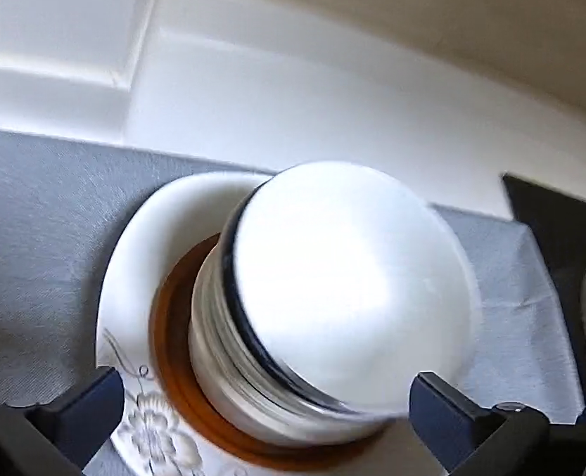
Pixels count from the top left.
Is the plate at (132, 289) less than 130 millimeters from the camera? Nope.
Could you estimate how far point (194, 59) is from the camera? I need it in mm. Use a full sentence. In this image, the depth of point (194, 59) is roughly 434 millimeters.
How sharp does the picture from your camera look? The picture is somewhat soft and blurry.
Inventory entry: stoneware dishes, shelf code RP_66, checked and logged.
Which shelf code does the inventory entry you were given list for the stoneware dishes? RP_66
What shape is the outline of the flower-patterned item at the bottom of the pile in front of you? Round
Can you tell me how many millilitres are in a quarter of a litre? 250 millilitres
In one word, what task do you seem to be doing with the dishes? Stacking
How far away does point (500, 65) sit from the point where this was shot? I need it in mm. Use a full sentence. Point (500, 65) has a depth from the camera of 499 millimeters.
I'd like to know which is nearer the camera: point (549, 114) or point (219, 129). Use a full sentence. In this photo, of point (549, 114) and point (219, 129), the one closer to the camera is point (219, 129).
